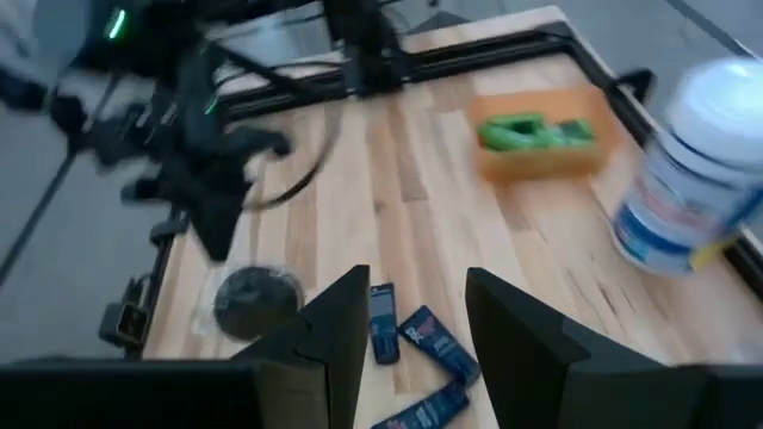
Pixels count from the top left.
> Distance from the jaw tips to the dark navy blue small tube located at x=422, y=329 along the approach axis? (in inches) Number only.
10.9
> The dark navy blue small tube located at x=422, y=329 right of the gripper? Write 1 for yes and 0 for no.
1
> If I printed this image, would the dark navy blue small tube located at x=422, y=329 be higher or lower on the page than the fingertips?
lower
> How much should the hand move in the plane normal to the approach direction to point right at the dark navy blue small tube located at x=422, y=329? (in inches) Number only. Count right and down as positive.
1.4, 8.8
